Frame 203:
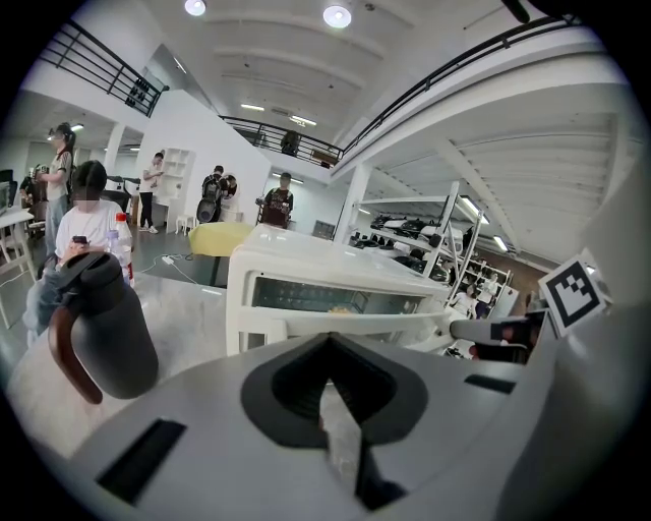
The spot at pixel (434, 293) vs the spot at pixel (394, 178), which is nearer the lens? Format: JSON {"value": "spot at pixel (434, 293)"}
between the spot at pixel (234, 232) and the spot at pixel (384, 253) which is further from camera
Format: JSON {"value": "spot at pixel (384, 253)"}
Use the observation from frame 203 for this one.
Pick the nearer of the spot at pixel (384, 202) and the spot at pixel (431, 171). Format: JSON {"value": "spot at pixel (384, 202)"}
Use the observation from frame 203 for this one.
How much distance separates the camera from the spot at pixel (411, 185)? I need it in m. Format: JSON {"value_m": 3.47}
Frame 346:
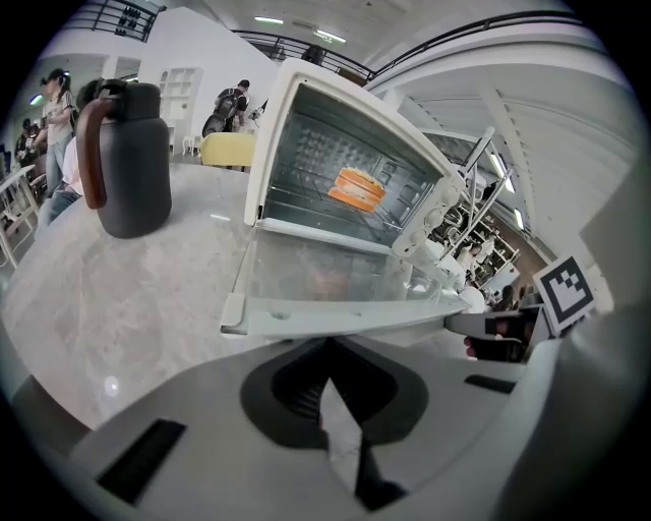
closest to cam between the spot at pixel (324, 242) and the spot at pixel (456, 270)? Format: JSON {"value": "spot at pixel (324, 242)"}
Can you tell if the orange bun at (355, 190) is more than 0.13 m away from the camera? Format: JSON {"value": true}
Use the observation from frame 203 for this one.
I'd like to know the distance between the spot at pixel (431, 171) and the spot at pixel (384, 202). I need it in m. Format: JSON {"value_m": 1.60}
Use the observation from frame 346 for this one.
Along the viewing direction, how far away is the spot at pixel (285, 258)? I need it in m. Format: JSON {"value_m": 0.25}
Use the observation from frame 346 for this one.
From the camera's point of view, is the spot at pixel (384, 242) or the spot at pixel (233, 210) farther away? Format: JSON {"value": "spot at pixel (384, 242)"}
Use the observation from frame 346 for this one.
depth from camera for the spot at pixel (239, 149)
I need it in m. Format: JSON {"value_m": 1.06}
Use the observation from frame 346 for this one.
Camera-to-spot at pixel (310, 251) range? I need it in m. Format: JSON {"value_m": 0.29}
